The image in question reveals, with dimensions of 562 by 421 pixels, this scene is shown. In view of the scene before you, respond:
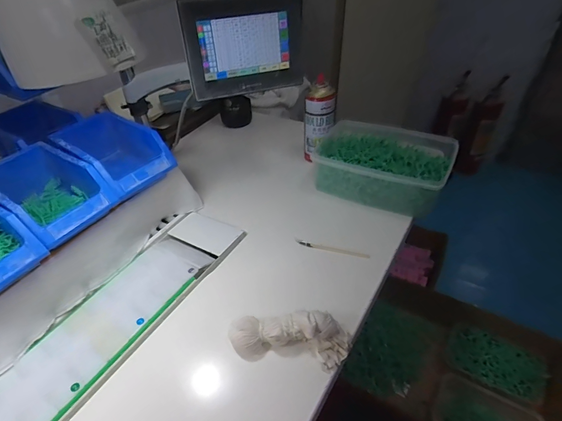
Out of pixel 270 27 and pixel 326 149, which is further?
pixel 326 149

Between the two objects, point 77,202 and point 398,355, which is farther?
point 398,355

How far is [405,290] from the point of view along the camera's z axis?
0.796 meters

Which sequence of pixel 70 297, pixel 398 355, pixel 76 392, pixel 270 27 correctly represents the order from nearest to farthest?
1. pixel 76 392
2. pixel 70 297
3. pixel 270 27
4. pixel 398 355

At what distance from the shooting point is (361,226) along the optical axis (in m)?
0.714

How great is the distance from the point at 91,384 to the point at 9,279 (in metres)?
0.171

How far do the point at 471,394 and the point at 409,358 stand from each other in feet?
0.384

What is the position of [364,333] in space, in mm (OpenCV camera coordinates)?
(178, 266, 757)

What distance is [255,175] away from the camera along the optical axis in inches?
34.35

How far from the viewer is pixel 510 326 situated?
2.301ft

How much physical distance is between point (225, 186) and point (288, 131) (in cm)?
23.0

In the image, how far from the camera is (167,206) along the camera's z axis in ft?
2.254

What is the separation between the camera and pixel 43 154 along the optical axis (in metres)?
0.574

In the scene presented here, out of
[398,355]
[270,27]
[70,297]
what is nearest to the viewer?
[70,297]

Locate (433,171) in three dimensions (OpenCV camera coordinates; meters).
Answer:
(0.276, -0.070, 0.669)

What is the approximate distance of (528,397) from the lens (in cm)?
62.8

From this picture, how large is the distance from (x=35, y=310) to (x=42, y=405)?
0.445 feet

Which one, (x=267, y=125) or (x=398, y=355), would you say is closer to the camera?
(x=398, y=355)

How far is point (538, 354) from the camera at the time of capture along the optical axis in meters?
0.679

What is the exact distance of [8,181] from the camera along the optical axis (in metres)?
0.550

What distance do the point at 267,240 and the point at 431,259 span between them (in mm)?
1030

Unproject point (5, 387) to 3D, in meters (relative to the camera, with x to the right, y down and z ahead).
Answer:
(-0.362, 0.233, 0.431)

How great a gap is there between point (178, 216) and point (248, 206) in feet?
0.596
